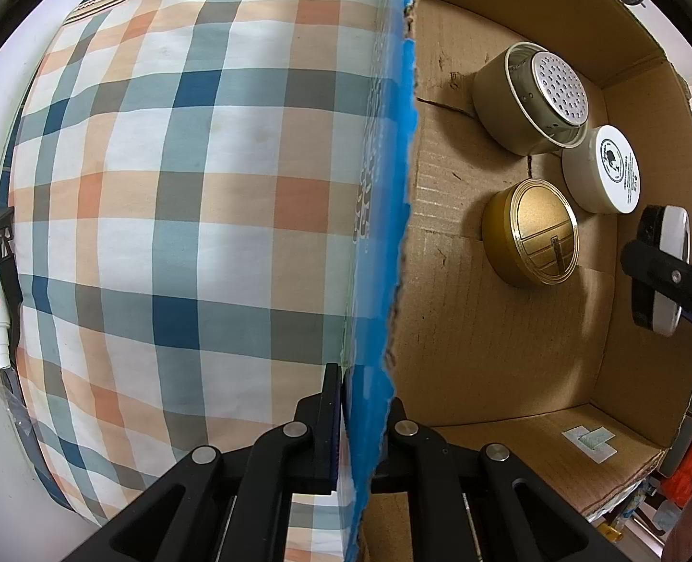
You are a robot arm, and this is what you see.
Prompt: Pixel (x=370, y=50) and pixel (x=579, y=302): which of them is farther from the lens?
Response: pixel (x=579, y=302)

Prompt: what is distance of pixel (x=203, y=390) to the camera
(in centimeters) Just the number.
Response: 16.0

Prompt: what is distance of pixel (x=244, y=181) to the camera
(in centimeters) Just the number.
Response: 15.3

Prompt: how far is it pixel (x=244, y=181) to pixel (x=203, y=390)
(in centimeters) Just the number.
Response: 12.9

